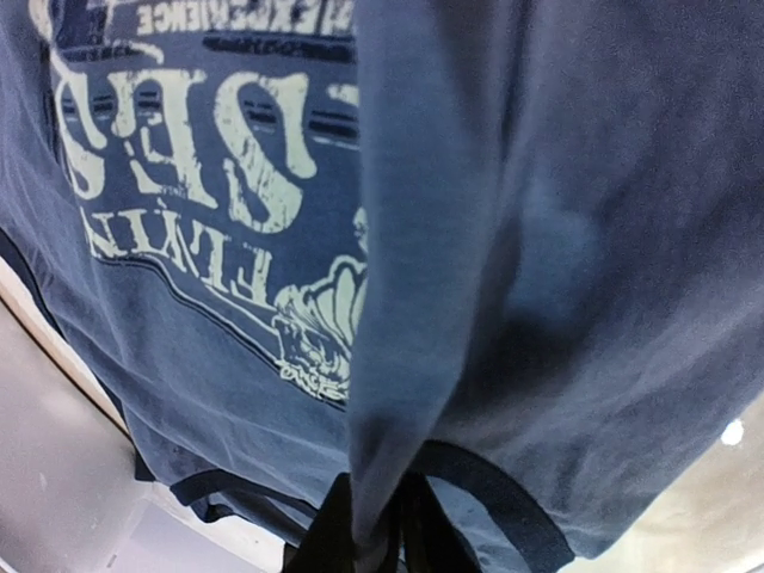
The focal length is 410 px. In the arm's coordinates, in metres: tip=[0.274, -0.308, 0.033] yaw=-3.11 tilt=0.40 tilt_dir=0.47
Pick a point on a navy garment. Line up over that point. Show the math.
Navy garment: at (537, 215)
Where the gripper would land: (409, 423)
Offset right in the picture ≈ 0.020 m
Offset up in the picture ≈ 0.066 m
Picture right, in the arm's axes = (cos(yaw), sin(yaw)) = (cos(-3.11), sin(-3.11)) = (-1.000, -0.032)
Picture up, in the arm's axes = (-sin(yaw), cos(yaw)) = (0.032, -1.000)
Move = offset right × picture right + offset up × picture up = 0.020 × (-1.000, -0.032) + 0.066 × (0.032, -1.000) = (-0.018, -0.067) m
New position = tip + move = (0.274, -0.308) + (-0.018, -0.067) = (0.256, -0.375) m
Distance to move = √((-0.018)² + (-0.067)²) = 0.069 m
Lined up before the move (within 0.02 m)? 0.069 ≥ 0.02, so no
